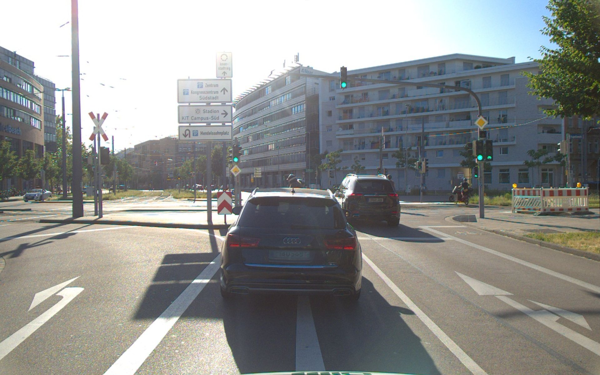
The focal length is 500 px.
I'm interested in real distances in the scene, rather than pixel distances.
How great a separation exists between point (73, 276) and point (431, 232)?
10512 millimetres

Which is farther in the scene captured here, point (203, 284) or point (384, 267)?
point (384, 267)

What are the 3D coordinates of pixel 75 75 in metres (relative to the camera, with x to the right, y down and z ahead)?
(-10.67, -4.81, 23.43)

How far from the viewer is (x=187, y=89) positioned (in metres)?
18.5

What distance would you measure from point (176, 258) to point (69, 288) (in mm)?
2799

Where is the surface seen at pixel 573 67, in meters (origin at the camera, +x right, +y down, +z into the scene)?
(5.95, -2.47, 11.19)

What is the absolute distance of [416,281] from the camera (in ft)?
26.6

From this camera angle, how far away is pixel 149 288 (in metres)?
7.50

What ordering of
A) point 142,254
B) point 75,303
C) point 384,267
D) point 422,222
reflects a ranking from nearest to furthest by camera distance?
point 75,303 < point 384,267 < point 142,254 < point 422,222

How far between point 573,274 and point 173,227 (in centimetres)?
1284

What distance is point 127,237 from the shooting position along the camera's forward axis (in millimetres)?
14522

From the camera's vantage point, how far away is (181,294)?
6.95 metres

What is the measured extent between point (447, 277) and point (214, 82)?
12536mm

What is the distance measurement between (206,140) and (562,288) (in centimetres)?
1351

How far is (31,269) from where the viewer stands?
9756 mm

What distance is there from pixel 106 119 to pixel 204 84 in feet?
21.4

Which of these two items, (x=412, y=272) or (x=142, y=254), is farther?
(x=142, y=254)

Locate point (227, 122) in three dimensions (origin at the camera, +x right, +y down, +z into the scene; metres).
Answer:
(-2.85, -2.18, 18.47)

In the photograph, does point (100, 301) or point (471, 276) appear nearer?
point (100, 301)

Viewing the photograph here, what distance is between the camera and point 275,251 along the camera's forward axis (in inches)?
234

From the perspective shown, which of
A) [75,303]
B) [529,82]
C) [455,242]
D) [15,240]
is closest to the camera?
[75,303]

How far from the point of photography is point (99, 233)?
16.1 metres

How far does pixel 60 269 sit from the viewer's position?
31.7 feet
